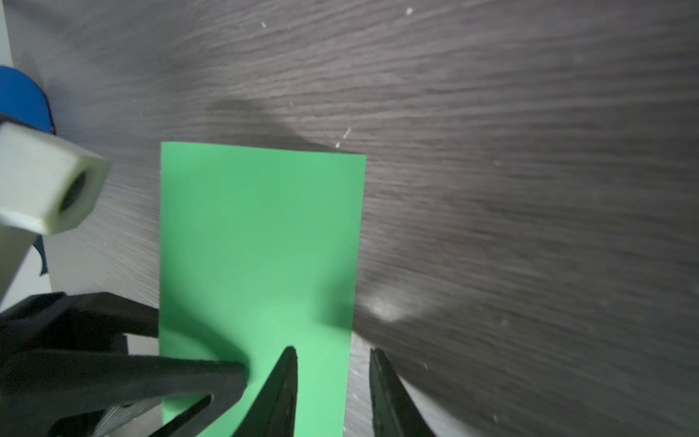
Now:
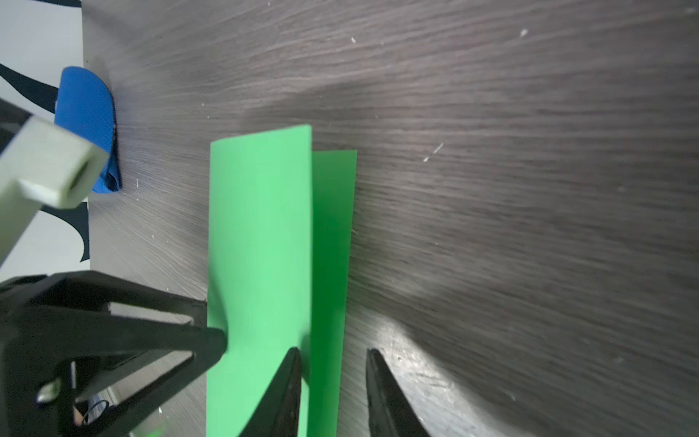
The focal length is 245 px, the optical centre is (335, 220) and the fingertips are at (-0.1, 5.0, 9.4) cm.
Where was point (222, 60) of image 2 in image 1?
[146, 52]
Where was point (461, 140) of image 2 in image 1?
[365, 124]
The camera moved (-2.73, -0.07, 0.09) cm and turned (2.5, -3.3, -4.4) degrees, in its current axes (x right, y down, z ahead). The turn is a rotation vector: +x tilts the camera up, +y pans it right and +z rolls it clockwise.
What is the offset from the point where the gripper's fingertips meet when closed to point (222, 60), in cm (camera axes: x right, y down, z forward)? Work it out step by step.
Same point in image 1: (146, 52)
Lens distortion: small
With the camera's turn undone = (146, 52) rotated by (-2.5, 3.3, 4.4) degrees = (184, 61)
Shift in x = 184 - 222 = -38 px
Pixels from centre = 184 - 335 = -151 px
Depth = (focal length · move right - pixels from centre · move ahead) / shift = (245 · (-2.73) - (-151) · 0.09) / (-38) = (-668.85 - (-13.59)) / (-38) = -655.26 / (-38) = 17.2 cm
Right of the camera ≈ -7.9 cm
Down from the camera ≈ -10.5 cm
From the fingertips = (right, down, depth) - fingertips = (-7.9, -10.5, 17.2) - (-0.1, 5.0, 9.4) = (-7.8, -15.5, 7.8) cm
Between the fingers? no
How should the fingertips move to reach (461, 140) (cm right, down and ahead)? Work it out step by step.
Same point in image 1: (365, 124)
Lens distortion: small
With the camera's turn undone = (365, 124) rotated by (-2.5, 3.3, 4.4) degrees = (386, 138)
Shift in x = 386 - 461 = -75 px
Pixels from centre = 386 - 335 = 51 px
Depth = (focal length · move right - pixels from centre · move ahead) / shift = (245 · (-2.73) - 51 · 0.09) / (-75) = (-668.85 - 4.59) / (-75) = -673.44 / (-75) = 9.0 cm
Right of the camera ≈ 4.7 cm
Down from the camera ≈ -2.7 cm
From the fingertips = (right, down, depth) - fingertips = (4.7, -2.7, 9.0) - (-0.1, 5.0, 9.4) = (4.8, -7.7, -0.4) cm
Between the fingers? no
